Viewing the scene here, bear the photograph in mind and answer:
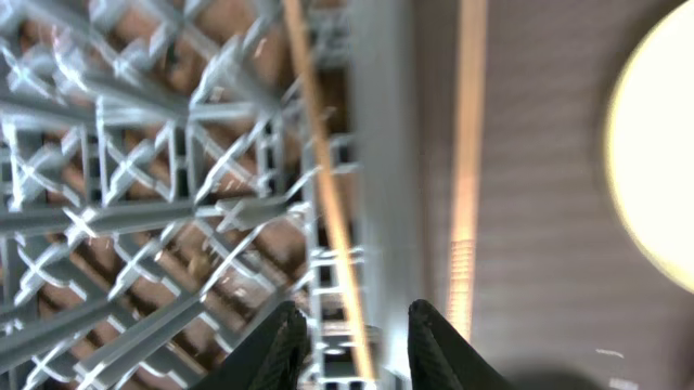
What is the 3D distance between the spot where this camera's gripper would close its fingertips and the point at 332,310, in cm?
11.1

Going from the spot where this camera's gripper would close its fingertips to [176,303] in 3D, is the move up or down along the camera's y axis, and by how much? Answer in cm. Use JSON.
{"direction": "down", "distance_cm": 2.4}

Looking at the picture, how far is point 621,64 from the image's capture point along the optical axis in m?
0.20

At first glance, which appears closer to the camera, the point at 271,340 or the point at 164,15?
the point at 271,340

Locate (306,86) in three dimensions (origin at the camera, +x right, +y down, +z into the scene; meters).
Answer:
(-0.024, -0.060, 0.194)

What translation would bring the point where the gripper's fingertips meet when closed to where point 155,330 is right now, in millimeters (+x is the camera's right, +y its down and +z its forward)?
(-86, 27, 62)

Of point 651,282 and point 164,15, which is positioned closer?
point 164,15

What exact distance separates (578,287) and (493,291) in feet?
0.17

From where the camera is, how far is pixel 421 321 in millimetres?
80

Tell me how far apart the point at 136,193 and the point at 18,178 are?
0.06 meters

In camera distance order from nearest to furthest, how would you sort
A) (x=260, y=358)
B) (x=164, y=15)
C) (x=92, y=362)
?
(x=260, y=358) < (x=92, y=362) < (x=164, y=15)

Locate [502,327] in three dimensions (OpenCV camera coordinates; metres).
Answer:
(0.091, 0.079, 0.208)

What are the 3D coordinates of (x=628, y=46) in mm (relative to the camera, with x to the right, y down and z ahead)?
(163, -87, 203)

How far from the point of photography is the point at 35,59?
19.0 centimetres

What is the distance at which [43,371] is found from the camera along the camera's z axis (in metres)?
0.19

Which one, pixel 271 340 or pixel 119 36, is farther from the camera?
pixel 119 36

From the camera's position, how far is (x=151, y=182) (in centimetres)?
19.3

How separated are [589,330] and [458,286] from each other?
0.277 feet

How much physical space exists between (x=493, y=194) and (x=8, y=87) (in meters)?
0.28

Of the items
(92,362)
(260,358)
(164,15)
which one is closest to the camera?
(260,358)

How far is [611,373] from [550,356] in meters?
0.04

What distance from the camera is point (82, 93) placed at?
0.20 meters

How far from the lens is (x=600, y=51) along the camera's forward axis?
204 mm

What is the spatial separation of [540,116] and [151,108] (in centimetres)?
21.0

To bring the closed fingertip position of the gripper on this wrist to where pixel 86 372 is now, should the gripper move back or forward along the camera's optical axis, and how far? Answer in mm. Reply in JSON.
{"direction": "forward", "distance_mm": 23}

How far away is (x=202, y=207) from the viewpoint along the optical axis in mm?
197

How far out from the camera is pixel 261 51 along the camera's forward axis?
0.642ft
